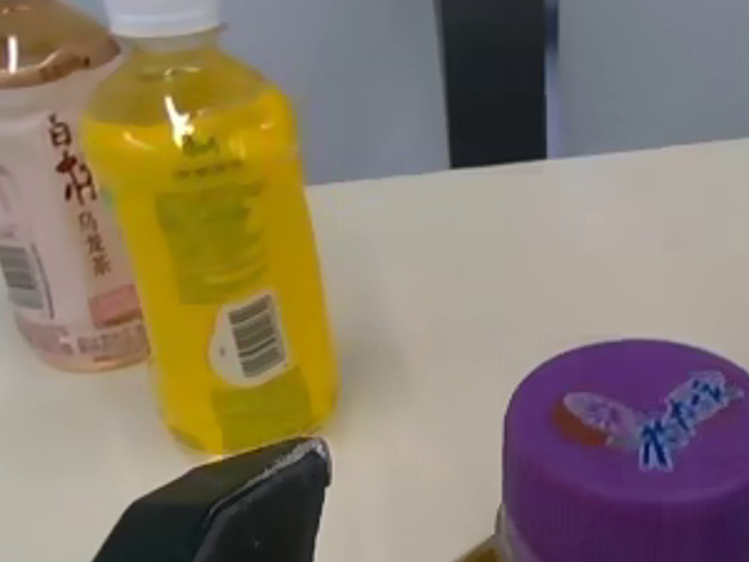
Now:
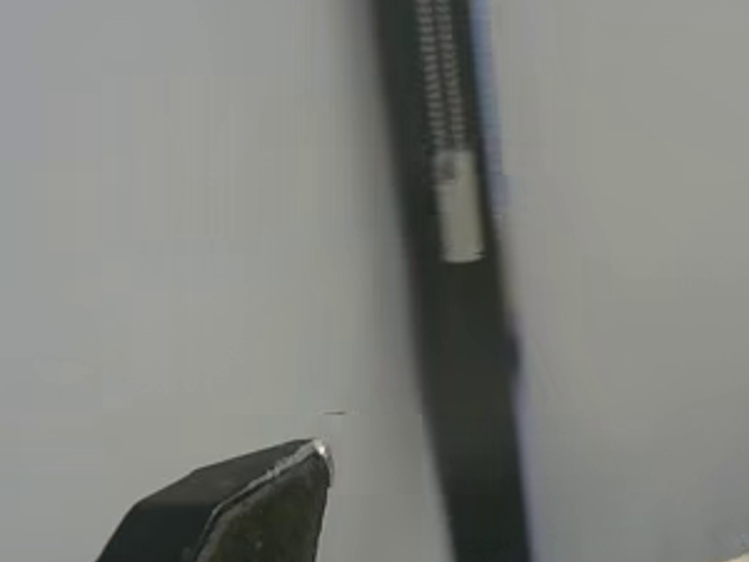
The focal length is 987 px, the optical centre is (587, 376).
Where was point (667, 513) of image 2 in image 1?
[714, 98]
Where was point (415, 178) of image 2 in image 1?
out of view
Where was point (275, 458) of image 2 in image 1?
on the gripper
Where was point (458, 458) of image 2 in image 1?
out of view
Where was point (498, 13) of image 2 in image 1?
out of view
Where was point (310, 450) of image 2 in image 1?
on the gripper
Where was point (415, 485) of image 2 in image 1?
out of view
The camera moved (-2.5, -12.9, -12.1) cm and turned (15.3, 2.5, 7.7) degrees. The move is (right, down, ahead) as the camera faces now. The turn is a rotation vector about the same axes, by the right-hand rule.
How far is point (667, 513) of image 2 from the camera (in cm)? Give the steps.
Same point in image 1: (714, 98)
Lens distortion: small
Corrected for the turn = (714, 98) rotated by (-15.3, -2.5, -7.7) degrees = (647, 358)
Parallax in y = 358 - 513 = -155 px
Pixels from centre = 358 - 376 = -18 px
Depth = (focal length * move down - pixels from centre * move ahead) / parallax = (987 * (-12.9) - (-18) * (-12.1)) / (-155) = (-12732.3 - 217.8) / (-155) = -12950.1 / (-155) = 83.5 cm
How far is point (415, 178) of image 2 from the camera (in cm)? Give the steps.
Same point in image 1: out of view, so can't triangulate
Depth: about 66.9 cm
